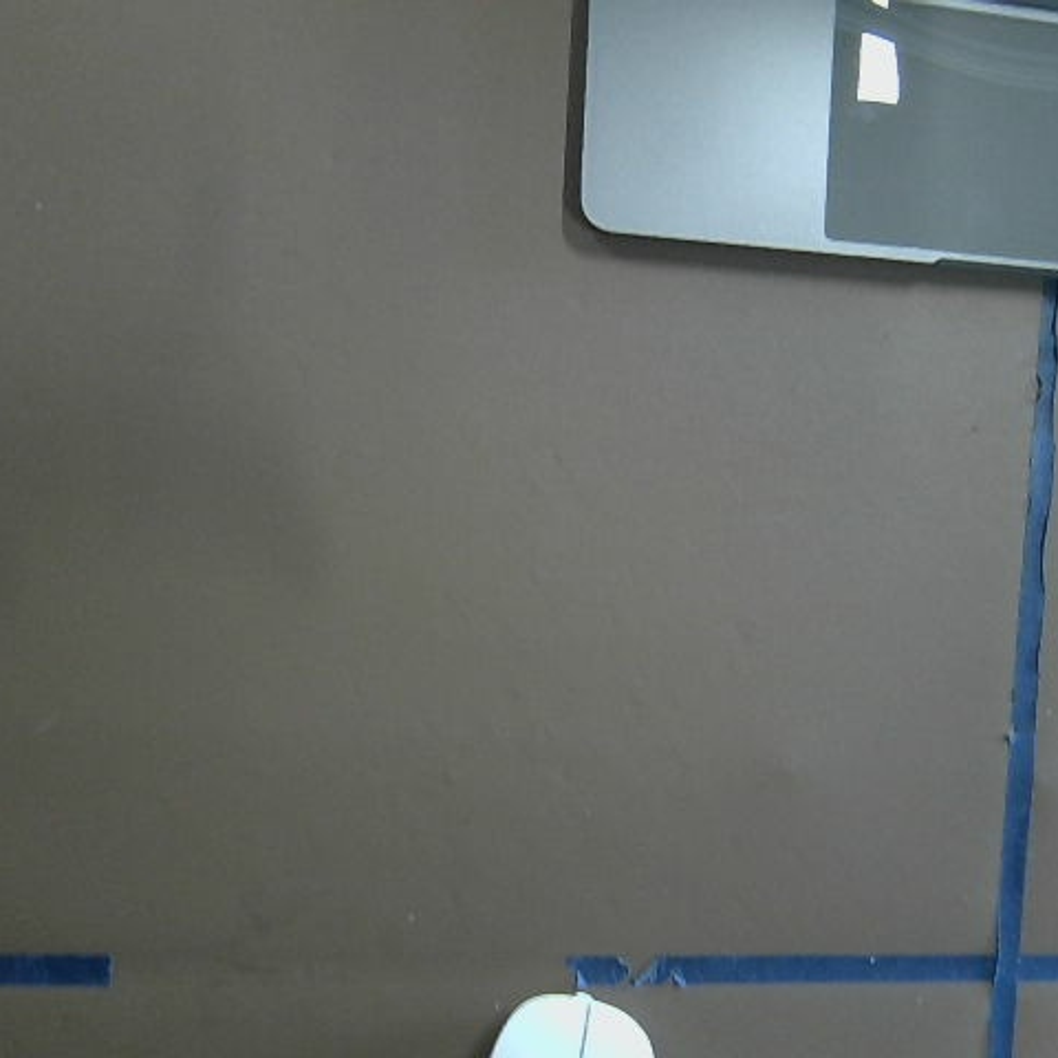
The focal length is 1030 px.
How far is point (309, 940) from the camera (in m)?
0.33
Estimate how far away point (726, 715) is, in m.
0.35
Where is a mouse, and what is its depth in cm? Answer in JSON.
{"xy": [552, 1026], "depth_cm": 32.9}
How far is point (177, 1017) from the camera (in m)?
0.33
